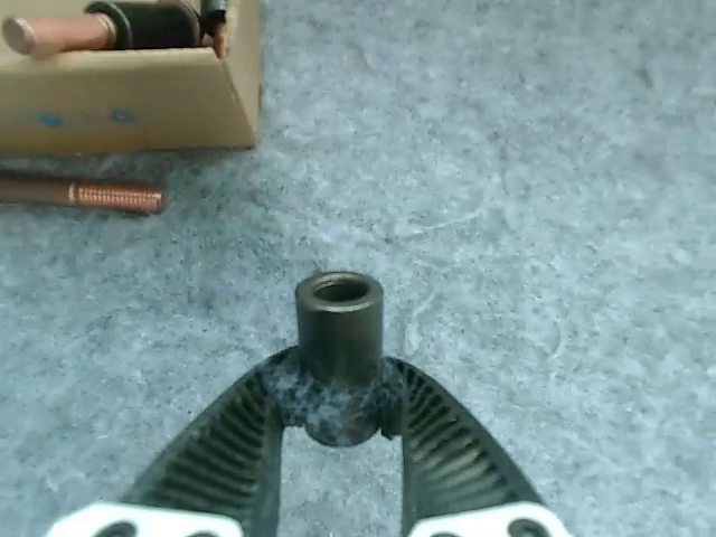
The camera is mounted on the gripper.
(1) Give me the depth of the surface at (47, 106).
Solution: The depth of the surface at (47, 106) is 0.15 meters.
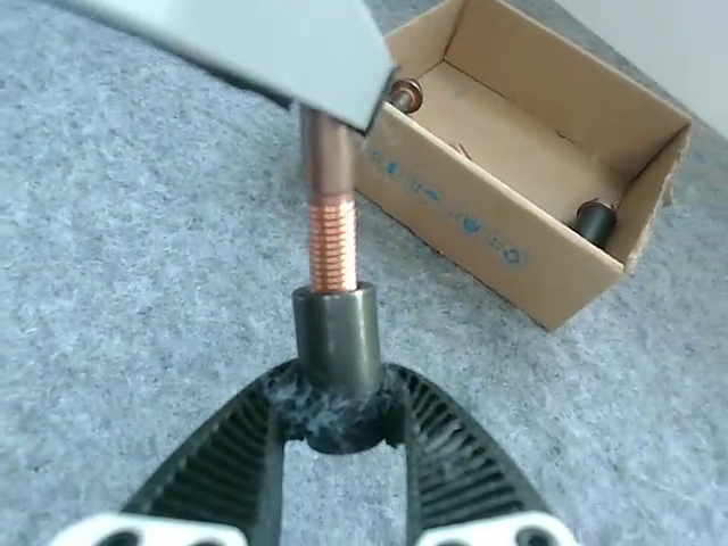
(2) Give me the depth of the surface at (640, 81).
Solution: The depth of the surface at (640, 81) is 0.42 meters.
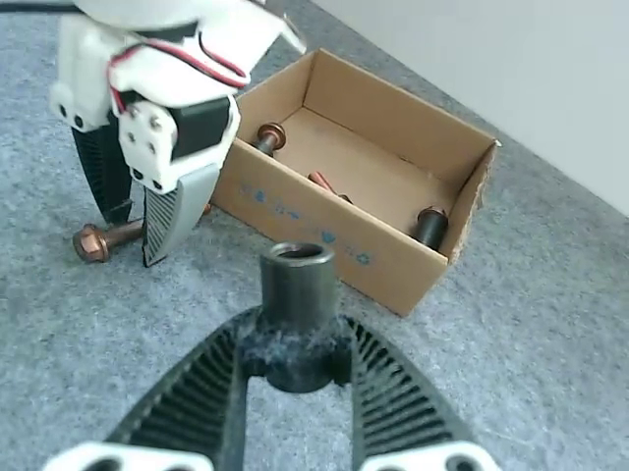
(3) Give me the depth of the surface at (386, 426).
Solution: The depth of the surface at (386, 426) is 0.08 meters.
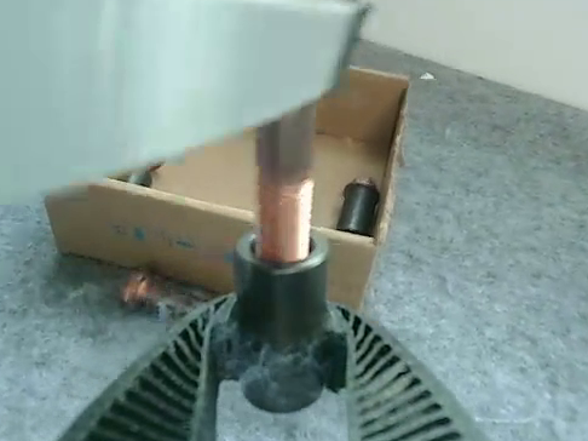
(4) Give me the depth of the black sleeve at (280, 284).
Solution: The depth of the black sleeve at (280, 284) is 0.10 meters.
